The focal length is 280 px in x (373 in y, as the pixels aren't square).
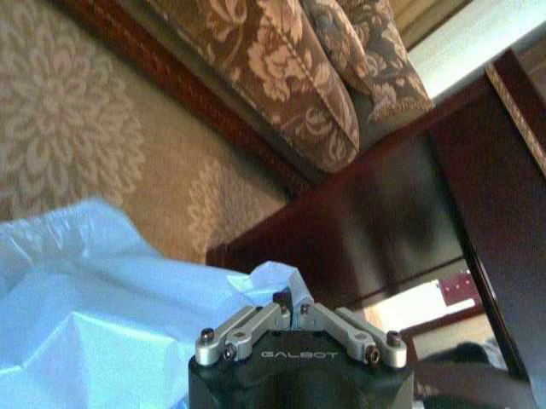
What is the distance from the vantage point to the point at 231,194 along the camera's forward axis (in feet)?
3.479

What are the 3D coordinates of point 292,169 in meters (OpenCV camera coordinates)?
(0.072, -0.130, 1.263)

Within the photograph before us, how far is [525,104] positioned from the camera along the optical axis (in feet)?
1.609

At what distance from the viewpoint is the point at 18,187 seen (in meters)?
0.540

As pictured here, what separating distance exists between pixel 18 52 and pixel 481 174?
97.6 centimetres

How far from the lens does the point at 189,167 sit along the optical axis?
0.929 m

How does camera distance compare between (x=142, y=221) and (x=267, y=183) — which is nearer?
(x=142, y=221)

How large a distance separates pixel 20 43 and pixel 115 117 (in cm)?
20.9

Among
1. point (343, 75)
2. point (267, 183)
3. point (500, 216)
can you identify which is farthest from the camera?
point (267, 183)

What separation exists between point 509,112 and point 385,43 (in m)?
1.002

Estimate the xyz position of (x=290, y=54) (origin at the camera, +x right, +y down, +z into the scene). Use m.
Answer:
(0.039, -0.318, 0.773)

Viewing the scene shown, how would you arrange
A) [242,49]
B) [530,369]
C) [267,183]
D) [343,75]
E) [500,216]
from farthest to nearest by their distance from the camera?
[267,183] > [343,75] > [242,49] > [500,216] > [530,369]

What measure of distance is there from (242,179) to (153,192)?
433mm

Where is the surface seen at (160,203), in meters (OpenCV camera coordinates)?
(-0.329, -0.008, 0.790)

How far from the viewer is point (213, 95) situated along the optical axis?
89.6 cm

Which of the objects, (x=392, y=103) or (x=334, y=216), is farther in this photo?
(x=392, y=103)

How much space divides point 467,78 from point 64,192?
9.286 ft

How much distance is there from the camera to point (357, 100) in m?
1.211

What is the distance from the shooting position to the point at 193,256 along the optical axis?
2.706ft

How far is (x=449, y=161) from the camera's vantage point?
543 millimetres

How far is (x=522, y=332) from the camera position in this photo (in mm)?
421

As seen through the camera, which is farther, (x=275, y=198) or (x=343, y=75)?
(x=275, y=198)

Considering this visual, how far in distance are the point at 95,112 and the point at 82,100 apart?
0.033m
